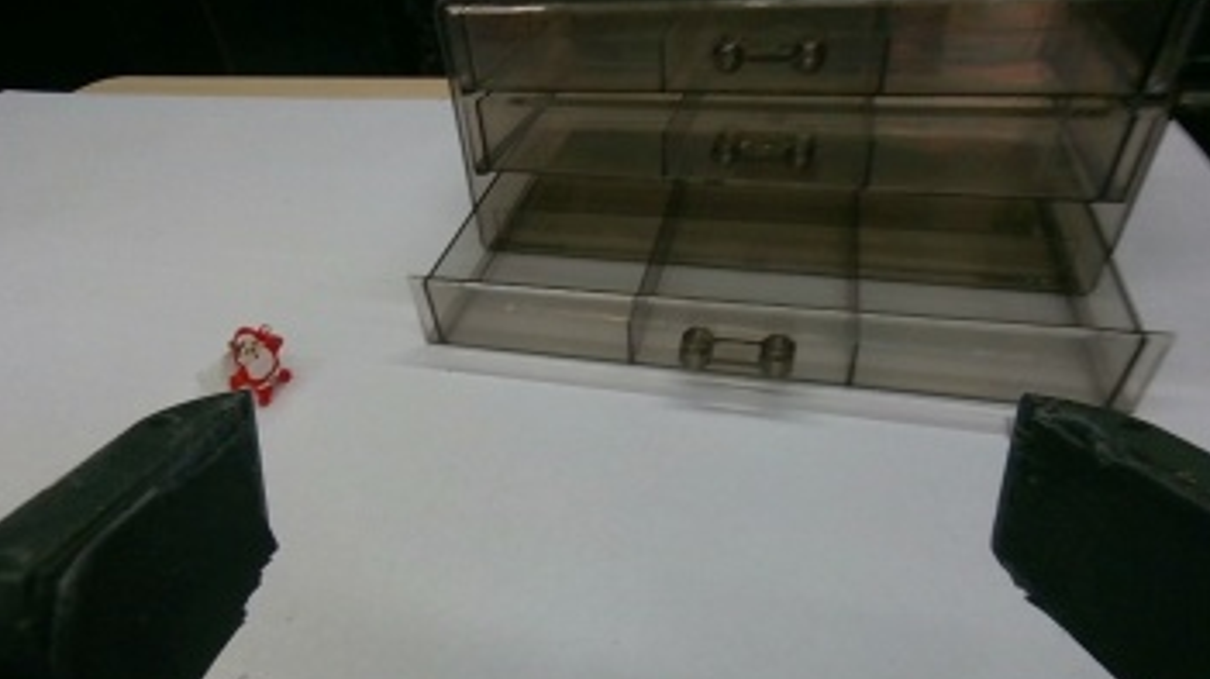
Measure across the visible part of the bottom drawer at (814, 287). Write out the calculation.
Physical span ≈ 23.5 cm
Endpoints: (440, 262), (1128, 309)
Span in the image = √((1128 − 440)² + (309 − 262)²) = 690 px
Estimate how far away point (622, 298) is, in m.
0.238
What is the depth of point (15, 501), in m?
0.238
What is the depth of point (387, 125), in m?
0.461
